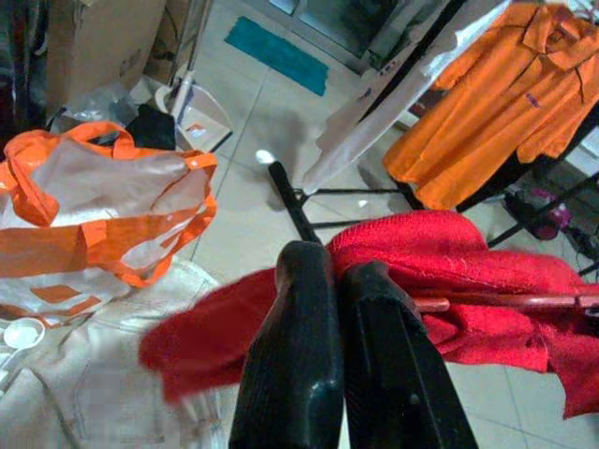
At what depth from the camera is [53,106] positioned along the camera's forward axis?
791 millimetres

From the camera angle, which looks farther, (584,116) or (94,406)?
(584,116)

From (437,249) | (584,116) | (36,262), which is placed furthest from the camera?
(584,116)

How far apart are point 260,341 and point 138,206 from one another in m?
0.844

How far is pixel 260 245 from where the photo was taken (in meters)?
1.050

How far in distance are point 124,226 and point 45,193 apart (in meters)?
0.134

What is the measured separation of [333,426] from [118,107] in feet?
3.245

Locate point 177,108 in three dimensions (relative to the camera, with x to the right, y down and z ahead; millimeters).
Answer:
(-349, -328, 1072)

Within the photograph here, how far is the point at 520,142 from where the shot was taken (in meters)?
1.191

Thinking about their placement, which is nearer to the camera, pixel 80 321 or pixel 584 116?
pixel 80 321

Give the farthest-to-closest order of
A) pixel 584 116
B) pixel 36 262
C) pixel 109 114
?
pixel 584 116
pixel 109 114
pixel 36 262

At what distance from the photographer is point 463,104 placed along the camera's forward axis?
4.005 feet

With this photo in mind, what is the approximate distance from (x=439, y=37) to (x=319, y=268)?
32.14 inches

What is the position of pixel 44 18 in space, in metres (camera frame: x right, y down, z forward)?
(-0.423, -0.342, 0.627)

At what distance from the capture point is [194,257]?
36.51 inches

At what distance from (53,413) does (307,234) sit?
72.4cm

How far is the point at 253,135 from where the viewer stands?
1327 millimetres

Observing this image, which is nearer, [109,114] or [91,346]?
[91,346]

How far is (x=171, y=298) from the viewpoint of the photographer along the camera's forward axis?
789 mm

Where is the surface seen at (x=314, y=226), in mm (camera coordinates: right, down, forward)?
(43, 8, 1190)

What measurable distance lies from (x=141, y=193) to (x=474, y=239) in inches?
29.92

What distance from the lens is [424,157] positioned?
132.9 centimetres

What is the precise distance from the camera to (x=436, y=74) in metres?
0.752
